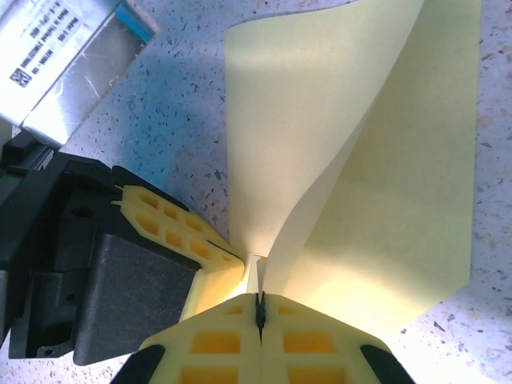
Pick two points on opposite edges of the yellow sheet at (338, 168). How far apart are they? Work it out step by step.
Actual size: about 9.7 cm
Edges: (228, 168), (473, 168)
Size in pixels = 473 - 228 = 245 px
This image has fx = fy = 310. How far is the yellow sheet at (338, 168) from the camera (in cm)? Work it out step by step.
Depth = focal length * actual size / size in pixels = 310 * 9.7 / 245 = 12.3 cm
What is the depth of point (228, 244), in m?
0.151
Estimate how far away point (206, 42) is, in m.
0.151
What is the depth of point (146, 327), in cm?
11.3
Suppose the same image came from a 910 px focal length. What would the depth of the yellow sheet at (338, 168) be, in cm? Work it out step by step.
Depth = focal length * actual size / size in pixels = 910 * 9.7 / 245 = 36.0 cm
